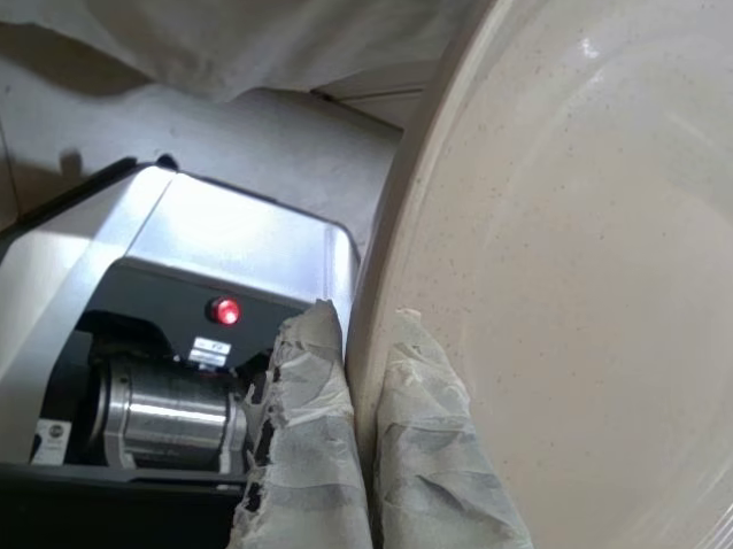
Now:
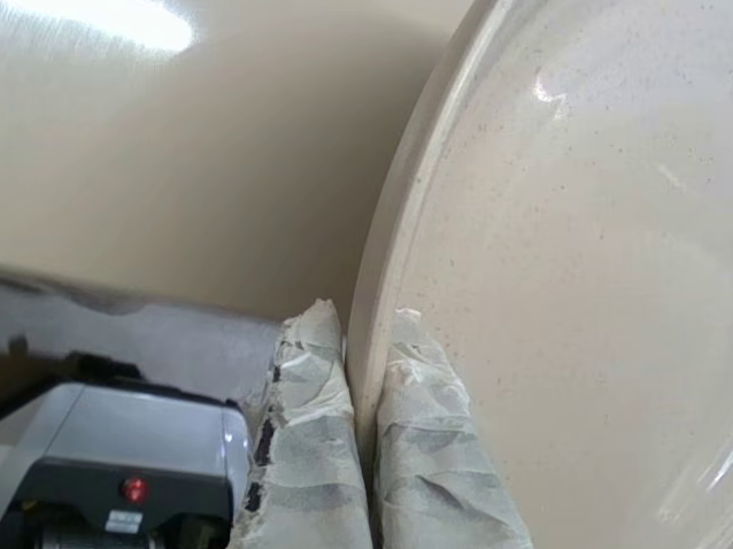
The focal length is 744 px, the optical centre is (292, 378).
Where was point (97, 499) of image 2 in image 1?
[180, 320]
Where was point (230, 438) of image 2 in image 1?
[335, 261]
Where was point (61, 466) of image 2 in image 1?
[143, 272]
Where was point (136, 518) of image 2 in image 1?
[223, 349]
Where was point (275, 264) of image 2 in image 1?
out of view
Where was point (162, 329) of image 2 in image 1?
[231, 160]
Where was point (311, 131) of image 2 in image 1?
out of view
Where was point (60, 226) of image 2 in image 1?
out of view
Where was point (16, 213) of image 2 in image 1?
out of view
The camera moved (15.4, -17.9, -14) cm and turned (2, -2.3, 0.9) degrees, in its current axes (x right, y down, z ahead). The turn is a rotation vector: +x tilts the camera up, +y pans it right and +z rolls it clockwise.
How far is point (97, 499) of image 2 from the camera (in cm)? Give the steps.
Match in image 1: (180, 320)
Lens distortion: small
Without the rotation = (180, 320) rotated by (-2, 2.3, -0.9) degrees = (210, 348)
Disparity in y = 348 - 499 = -151 px
Pixels from centre = 348 - 378 = -30 px
Depth = (focal length * move down - pixels from centre * move ahead) / disparity = (744 * (-17.9) - (-30) * (-14)) / (-151) = (-13317.6 - 420) / (-151) = -13737.6 / (-151) = 91.0 cm
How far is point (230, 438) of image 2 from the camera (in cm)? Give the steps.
Match in image 1: (335, 261)
Lens distortion: small
Without the rotation = (335, 261) rotated by (-2, 2.3, -0.9) degrees = (363, 286)
Disparity in y = 286 - 438 = -152 px
Pixels from centre = 286 - 378 = -92 px
Depth = (focal length * move down - pixels from centre * move ahead) / disparity = (744 * (-17.9) - (-92) * (-14)) / (-152) = (-13317.6 - 1288) / (-152) = -14605.6 / (-152) = 96.1 cm
